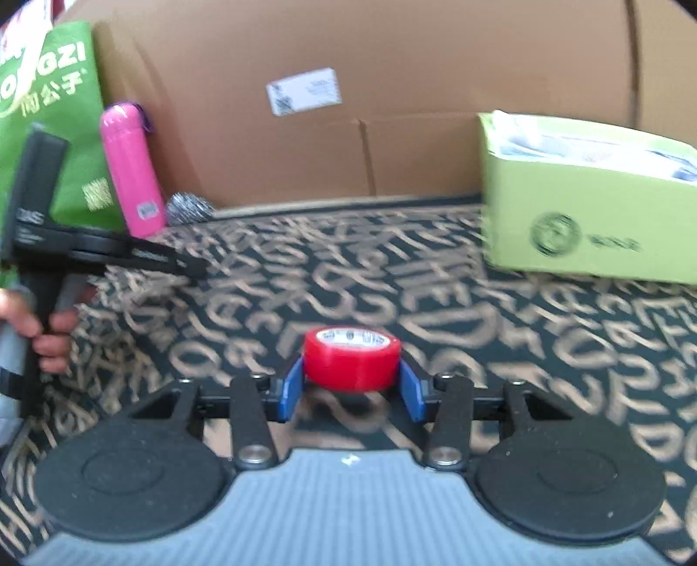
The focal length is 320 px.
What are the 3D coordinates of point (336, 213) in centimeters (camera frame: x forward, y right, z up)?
(37.0, -1.7, 7.8)

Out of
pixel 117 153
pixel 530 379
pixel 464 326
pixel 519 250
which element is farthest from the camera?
pixel 117 153

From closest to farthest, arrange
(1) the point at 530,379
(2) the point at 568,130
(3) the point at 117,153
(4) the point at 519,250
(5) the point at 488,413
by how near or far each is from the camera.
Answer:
1. (5) the point at 488,413
2. (1) the point at 530,379
3. (4) the point at 519,250
4. (2) the point at 568,130
5. (3) the point at 117,153

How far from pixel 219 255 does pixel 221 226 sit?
0.279 ft

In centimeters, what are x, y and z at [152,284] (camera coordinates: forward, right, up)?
(30.2, -21.6, -0.4)

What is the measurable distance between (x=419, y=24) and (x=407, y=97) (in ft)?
0.302

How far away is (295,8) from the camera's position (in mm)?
261

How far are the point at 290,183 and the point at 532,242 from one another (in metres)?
0.305

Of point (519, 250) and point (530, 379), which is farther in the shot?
point (519, 250)

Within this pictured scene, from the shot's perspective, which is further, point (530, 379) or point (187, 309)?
point (187, 309)

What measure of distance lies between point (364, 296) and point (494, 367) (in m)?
0.109

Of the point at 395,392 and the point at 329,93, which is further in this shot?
the point at 329,93

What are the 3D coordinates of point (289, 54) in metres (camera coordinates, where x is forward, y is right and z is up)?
(0.299, -0.071, 0.261)

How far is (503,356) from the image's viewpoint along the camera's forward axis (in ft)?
0.568

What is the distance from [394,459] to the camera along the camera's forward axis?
0.182ft

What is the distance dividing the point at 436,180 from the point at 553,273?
0.197 m

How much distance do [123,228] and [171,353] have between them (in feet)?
1.137

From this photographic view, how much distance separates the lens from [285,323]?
0.226 m

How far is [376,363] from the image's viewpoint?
11.7cm

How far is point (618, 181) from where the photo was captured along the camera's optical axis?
17.1 cm

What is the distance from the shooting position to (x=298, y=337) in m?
0.213

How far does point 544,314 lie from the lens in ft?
0.636

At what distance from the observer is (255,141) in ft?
1.227
